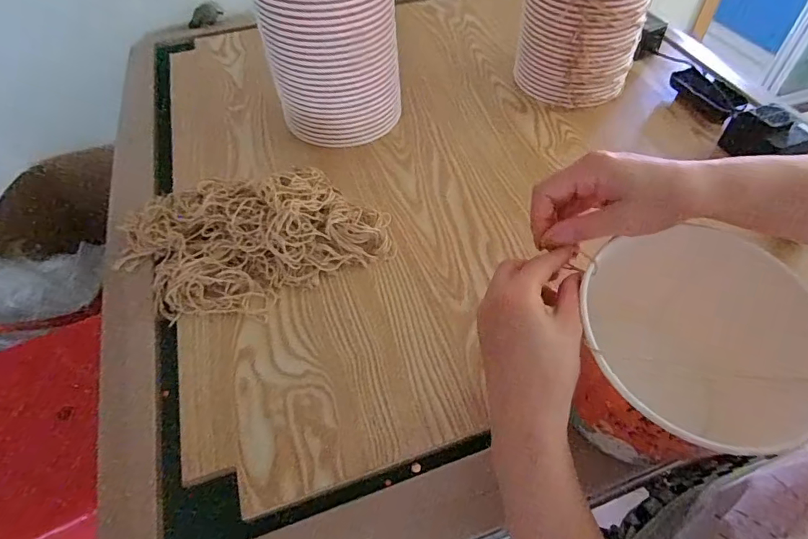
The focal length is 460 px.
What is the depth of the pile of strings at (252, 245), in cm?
49.6
